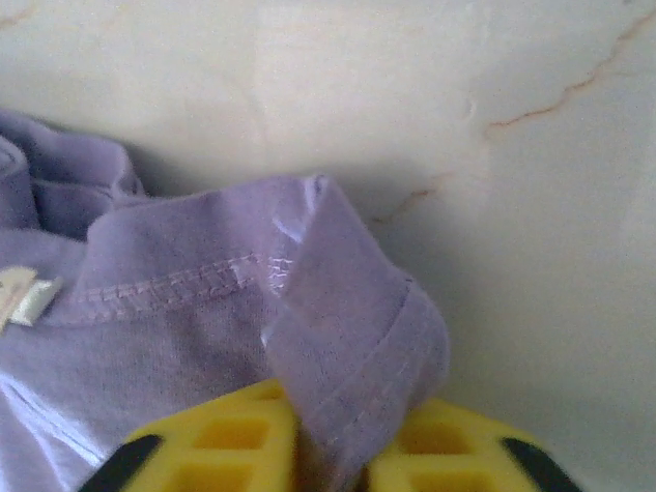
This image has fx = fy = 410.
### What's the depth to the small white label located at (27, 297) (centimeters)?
~8.7 cm

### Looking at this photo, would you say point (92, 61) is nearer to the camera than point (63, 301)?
No

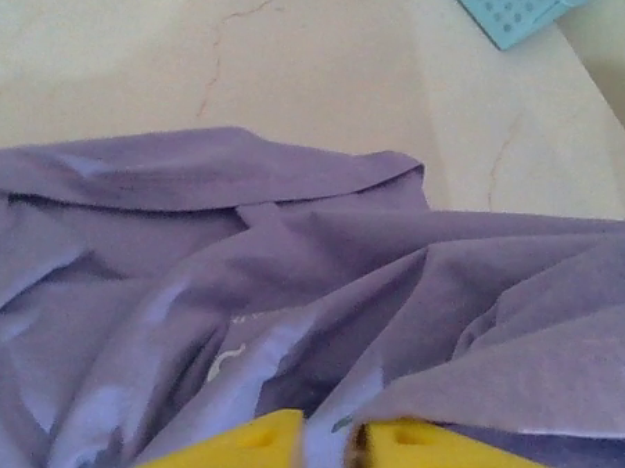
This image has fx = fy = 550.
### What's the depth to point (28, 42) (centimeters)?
~33.1 cm

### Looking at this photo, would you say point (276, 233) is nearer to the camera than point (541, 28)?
Yes

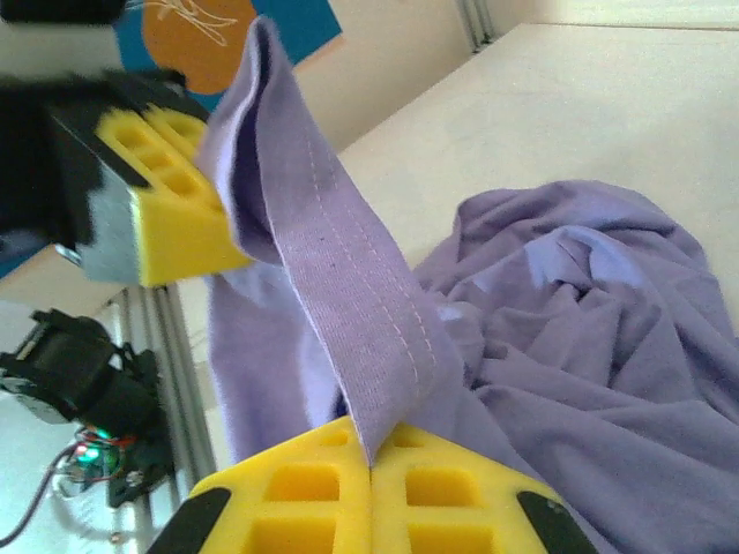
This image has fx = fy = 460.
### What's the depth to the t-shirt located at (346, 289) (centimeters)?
~9.1 cm

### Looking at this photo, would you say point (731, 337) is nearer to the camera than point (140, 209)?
No

